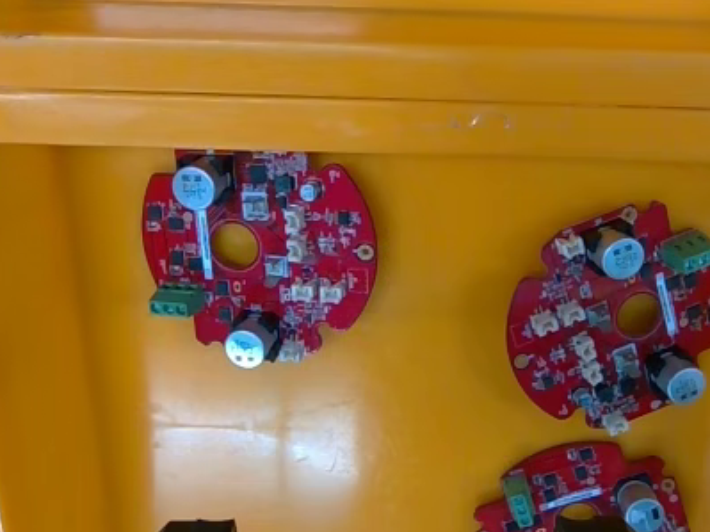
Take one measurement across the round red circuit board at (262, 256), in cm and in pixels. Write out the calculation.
True size: about 8.9 cm
Endpoints: (146, 256), (376, 256)
Size in the image = 376 - 146 = 230 px
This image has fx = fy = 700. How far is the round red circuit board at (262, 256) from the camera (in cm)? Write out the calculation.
Distance = focal length * true size / size in the image = 700 * 8.9 / 230 = 27.1 cm
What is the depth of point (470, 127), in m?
0.192
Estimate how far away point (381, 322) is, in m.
0.282
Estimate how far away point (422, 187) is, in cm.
26.3
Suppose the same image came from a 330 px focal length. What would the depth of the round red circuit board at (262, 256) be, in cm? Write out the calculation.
Distance = focal length * true size / size in the image = 330 * 8.9 / 230 = 12.8 cm
